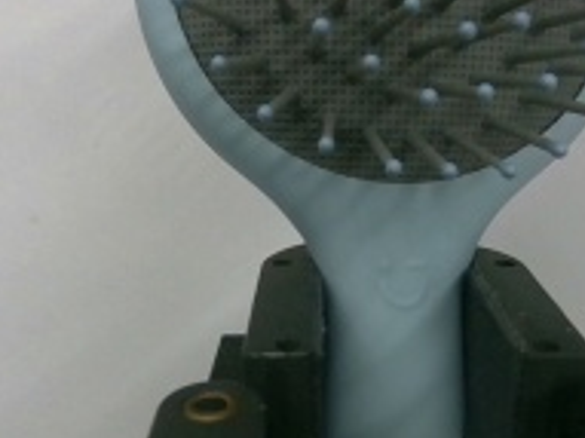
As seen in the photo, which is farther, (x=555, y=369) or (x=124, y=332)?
(x=124, y=332)

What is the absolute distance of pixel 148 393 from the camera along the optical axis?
19.4 cm

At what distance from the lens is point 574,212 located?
21.0 cm

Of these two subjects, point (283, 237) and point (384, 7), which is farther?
point (283, 237)

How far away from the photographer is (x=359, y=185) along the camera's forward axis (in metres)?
0.09

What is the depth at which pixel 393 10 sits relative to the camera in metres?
0.08

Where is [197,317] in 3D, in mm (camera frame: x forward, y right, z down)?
(204, -29, 30)

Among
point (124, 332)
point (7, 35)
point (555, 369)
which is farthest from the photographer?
point (7, 35)

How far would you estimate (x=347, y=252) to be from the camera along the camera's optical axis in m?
0.09

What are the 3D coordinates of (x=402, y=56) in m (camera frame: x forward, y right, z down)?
(0.083, 0.014, -0.020)

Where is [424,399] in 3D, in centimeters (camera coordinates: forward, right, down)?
(8.8, 1.8, 2.4)

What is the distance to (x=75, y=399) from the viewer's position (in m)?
0.20

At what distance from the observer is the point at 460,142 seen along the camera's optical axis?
82 mm

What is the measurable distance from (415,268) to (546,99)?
0.087 ft

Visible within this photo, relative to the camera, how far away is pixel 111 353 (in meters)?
0.20

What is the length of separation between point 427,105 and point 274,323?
33 millimetres

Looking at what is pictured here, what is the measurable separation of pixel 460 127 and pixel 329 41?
0.02 m

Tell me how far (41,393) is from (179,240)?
0.201 ft

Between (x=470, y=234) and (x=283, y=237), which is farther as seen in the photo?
(x=283, y=237)

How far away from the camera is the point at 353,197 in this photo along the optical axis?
8.5 cm

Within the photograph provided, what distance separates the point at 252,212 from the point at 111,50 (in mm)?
94

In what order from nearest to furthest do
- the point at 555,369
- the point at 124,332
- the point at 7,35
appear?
the point at 555,369 < the point at 124,332 < the point at 7,35
